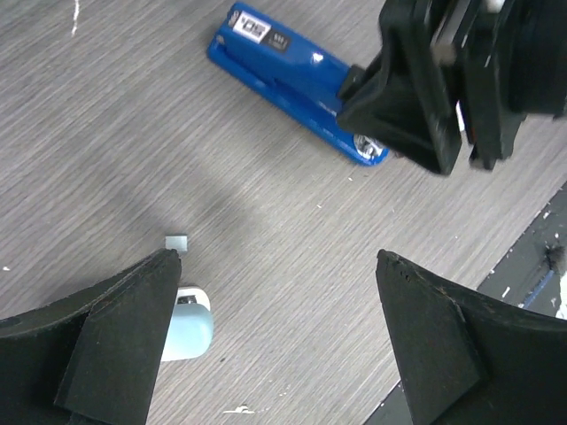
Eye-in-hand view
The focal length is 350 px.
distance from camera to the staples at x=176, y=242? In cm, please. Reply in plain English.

It's roughly 23.8 cm from the lens.

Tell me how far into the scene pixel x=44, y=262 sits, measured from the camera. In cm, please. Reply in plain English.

Depth: 21.4 cm.

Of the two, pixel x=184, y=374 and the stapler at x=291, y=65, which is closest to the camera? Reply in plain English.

The stapler at x=291, y=65, I think.

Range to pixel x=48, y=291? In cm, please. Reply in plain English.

Estimated at 21.6 cm.

